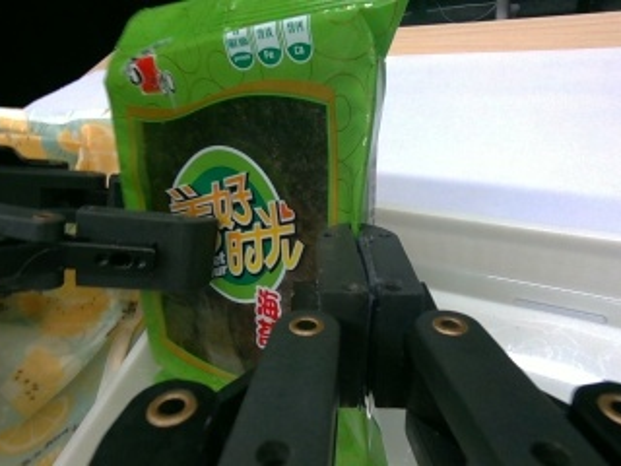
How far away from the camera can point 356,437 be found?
0.095 metres

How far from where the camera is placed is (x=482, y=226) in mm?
178

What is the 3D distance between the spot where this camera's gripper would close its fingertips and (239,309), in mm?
42

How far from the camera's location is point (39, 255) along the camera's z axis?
0.360 ft

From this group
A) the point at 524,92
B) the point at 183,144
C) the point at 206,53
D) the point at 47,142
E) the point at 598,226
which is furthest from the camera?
the point at 524,92

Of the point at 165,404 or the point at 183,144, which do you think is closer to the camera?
the point at 165,404

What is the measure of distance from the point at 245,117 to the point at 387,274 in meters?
0.060

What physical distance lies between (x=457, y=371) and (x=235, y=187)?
83mm

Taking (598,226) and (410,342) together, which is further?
(598,226)

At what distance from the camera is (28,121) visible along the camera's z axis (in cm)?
25.5

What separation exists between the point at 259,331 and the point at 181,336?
0.162 feet

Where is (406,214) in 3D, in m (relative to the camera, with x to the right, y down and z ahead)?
(0.044, -0.008, 0.194)

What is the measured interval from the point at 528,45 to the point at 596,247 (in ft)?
0.803

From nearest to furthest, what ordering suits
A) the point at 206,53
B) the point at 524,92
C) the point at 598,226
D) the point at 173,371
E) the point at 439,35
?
the point at 206,53 → the point at 173,371 → the point at 598,226 → the point at 524,92 → the point at 439,35

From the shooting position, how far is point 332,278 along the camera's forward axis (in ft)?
0.253

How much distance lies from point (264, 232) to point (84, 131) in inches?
6.39

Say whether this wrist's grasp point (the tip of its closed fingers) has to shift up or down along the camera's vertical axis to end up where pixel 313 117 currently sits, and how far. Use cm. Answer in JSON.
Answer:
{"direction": "up", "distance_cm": 3.4}

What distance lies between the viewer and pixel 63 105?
1.589 ft

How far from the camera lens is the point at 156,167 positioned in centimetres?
14.2

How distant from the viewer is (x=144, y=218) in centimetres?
12.2

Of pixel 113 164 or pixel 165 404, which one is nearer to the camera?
pixel 165 404

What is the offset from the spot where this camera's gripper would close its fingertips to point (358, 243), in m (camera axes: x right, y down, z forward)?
(0.000, -0.004, -0.019)

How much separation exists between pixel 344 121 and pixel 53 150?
0.206 metres

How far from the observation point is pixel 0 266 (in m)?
0.103

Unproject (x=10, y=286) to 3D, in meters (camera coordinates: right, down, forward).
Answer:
(-0.075, 0.013, 0.107)

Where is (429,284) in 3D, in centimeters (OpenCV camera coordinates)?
(5.7, 2.5, 20.2)

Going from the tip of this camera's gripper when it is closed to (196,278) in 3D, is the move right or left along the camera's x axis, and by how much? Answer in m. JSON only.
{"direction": "left", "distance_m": 0.045}
